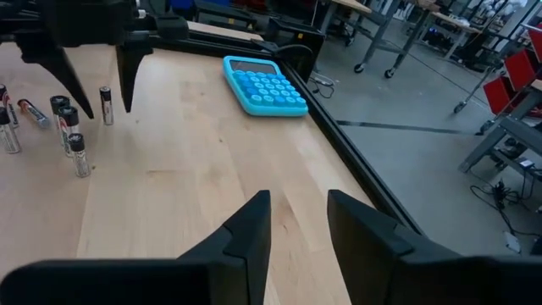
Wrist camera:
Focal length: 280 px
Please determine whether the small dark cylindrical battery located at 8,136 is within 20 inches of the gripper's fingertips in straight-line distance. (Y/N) Y
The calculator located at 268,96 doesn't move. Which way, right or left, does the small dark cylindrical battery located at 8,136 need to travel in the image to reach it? right
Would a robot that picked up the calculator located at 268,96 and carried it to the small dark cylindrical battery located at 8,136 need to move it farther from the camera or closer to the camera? closer
